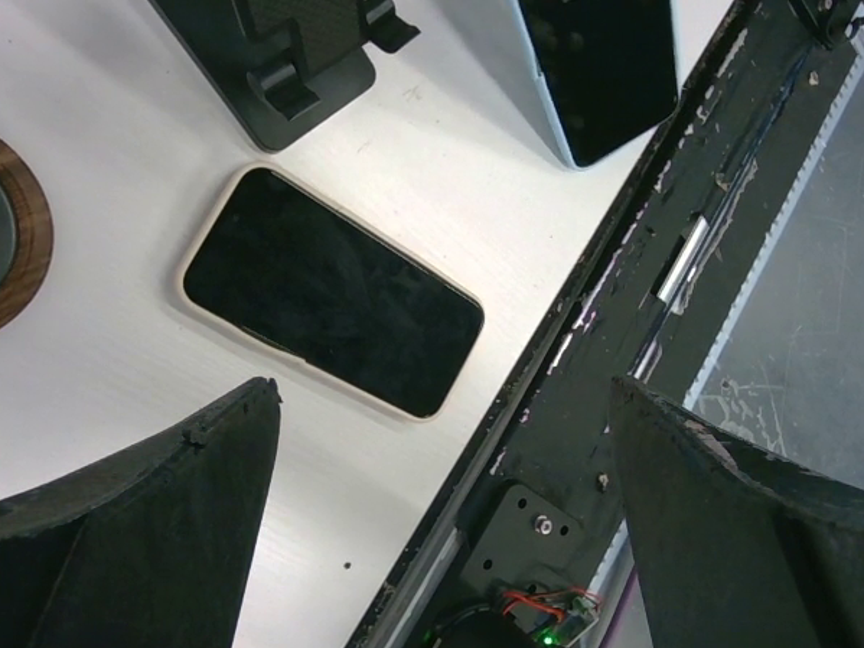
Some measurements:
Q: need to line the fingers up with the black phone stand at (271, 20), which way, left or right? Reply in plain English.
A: With respect to the fingers, the black phone stand is located on the left.
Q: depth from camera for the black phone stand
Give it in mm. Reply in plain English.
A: The estimated depth of the black phone stand from the camera is 213 mm.
